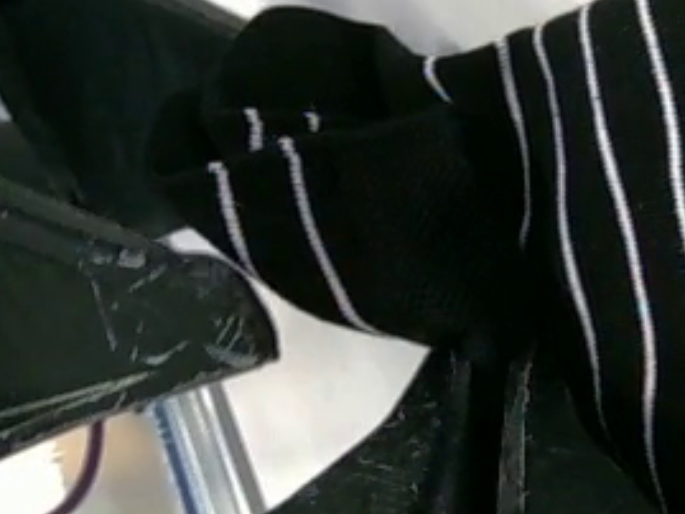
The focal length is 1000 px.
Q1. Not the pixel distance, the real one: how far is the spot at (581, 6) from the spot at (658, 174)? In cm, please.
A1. Close to 2.5 cm.

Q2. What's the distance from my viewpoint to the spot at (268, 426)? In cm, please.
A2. It's about 29.8 cm away.

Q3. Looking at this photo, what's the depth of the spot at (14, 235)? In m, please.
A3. Approximately 0.127 m.

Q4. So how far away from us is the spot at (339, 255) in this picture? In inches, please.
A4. Depth: 5.3 in.

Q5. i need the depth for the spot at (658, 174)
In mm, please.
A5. The depth is 110 mm.

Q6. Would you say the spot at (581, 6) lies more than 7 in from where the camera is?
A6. no

